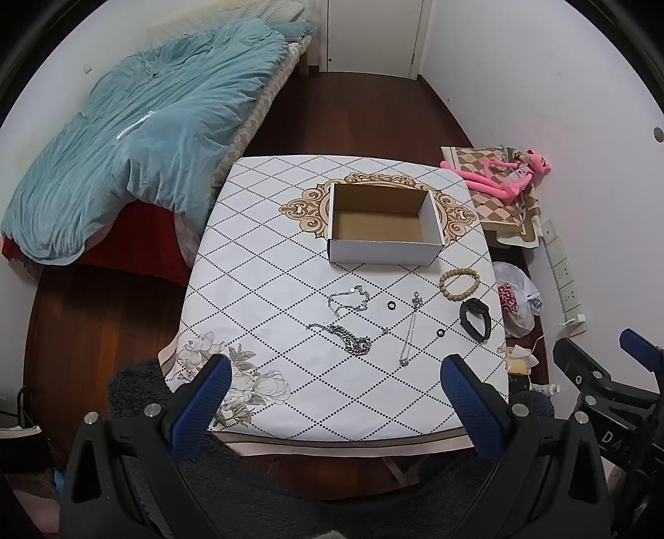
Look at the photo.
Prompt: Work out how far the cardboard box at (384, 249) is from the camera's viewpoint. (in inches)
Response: It's 15.1 inches away.

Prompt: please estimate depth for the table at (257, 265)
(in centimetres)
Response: 42.1 centimetres from the camera.

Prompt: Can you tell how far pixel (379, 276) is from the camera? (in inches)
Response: Close to 16.5 inches.

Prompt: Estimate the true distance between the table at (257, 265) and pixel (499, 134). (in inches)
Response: roughly 50.8 inches

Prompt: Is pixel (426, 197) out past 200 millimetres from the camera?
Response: Yes.

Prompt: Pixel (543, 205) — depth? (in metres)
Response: Maybe 0.711 metres.

